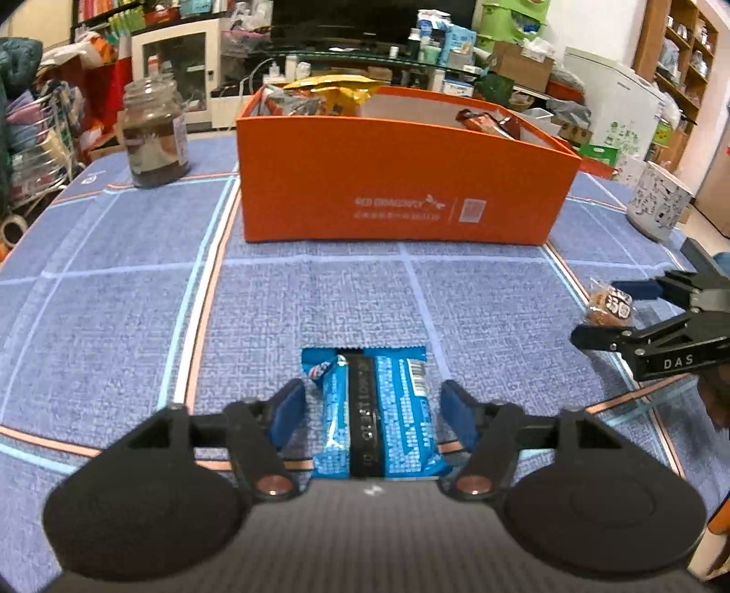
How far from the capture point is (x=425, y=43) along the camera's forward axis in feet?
3.999

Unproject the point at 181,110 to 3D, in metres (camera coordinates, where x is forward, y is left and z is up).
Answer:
(0.296, 0.223, 0.221)

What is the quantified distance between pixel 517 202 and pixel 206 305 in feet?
0.850

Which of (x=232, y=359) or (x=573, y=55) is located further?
(x=573, y=55)

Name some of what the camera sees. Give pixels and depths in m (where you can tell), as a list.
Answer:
- white patterned cup [660, 207]: 0.363 m
- orange box [401, 181]: 0.238 m
- brown glass jar [155, 137]
- blue snack packet [375, 413]

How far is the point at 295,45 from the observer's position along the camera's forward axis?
1.216 m

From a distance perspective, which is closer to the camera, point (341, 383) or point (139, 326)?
point (341, 383)

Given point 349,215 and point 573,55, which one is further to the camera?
point 573,55

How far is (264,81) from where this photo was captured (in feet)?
3.853

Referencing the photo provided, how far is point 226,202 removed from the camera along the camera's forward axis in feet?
0.980

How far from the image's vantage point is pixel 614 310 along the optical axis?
220 millimetres

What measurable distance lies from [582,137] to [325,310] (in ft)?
6.054

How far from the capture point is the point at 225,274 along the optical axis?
0.230m

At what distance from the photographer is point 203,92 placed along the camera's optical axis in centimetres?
124.4

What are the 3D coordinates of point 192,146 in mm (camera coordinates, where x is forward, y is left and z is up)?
(404, 268, 228)

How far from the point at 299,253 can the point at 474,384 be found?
15.8 cm

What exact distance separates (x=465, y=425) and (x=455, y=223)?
20.3 cm

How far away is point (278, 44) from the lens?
1218 mm
